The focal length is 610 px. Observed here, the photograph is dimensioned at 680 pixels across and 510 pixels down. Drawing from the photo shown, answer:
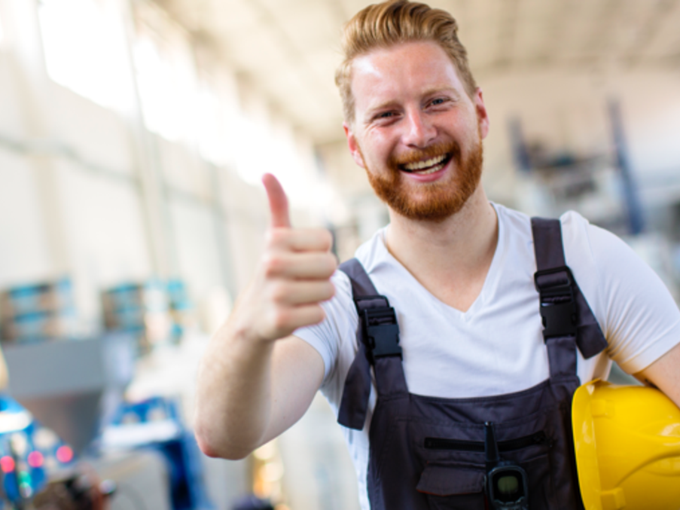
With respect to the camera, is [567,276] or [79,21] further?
[79,21]

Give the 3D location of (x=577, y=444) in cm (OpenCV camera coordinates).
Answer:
(43, 34, 113)

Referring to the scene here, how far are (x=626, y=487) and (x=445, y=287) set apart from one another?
50cm

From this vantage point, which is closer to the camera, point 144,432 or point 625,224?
point 144,432

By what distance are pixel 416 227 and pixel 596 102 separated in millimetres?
20475

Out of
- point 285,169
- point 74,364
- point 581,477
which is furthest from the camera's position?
point 285,169

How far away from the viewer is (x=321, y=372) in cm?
112

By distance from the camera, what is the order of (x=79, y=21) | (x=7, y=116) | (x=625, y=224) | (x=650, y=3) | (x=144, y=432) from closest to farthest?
1. (x=144, y=432)
2. (x=7, y=116)
3. (x=79, y=21)
4. (x=625, y=224)
5. (x=650, y=3)

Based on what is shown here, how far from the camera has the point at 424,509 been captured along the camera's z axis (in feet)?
3.70

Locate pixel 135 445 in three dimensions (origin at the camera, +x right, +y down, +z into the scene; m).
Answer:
(-1.51, 1.41, 4.49)

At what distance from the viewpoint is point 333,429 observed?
610cm

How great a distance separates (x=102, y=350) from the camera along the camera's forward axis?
152 inches

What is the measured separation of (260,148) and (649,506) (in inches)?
608

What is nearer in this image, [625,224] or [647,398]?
[647,398]

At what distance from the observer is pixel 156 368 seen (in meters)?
5.42

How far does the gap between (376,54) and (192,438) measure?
3.94 meters

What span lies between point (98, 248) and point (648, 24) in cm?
1538

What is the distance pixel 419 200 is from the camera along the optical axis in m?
1.17

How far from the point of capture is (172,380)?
4974mm

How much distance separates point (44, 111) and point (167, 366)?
3.51m

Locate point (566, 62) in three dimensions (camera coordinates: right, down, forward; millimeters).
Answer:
(6960, -5929, 19103)

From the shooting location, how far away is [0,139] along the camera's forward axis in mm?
6186

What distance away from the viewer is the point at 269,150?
55.0 feet
